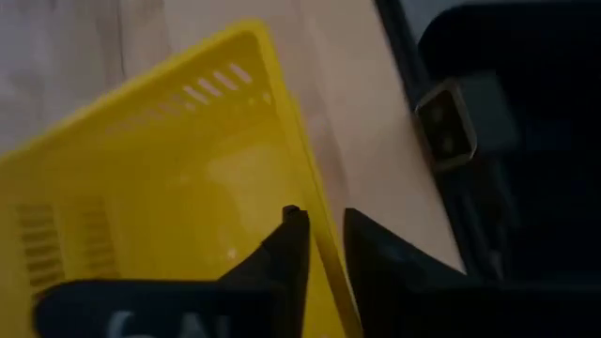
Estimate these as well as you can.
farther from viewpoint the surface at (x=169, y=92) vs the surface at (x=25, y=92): The surface at (x=25, y=92)
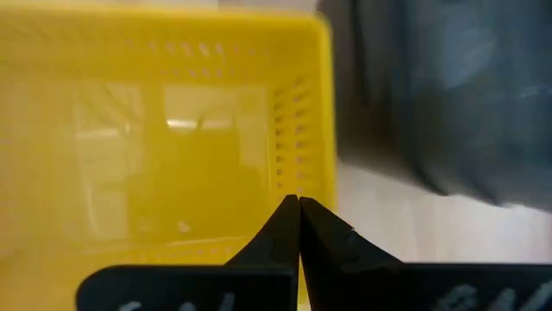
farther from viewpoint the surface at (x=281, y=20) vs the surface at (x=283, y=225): The surface at (x=281, y=20)
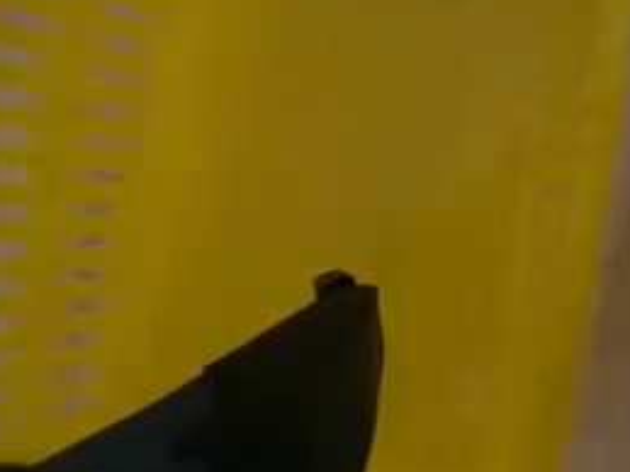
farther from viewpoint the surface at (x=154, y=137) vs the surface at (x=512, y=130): The surface at (x=154, y=137)
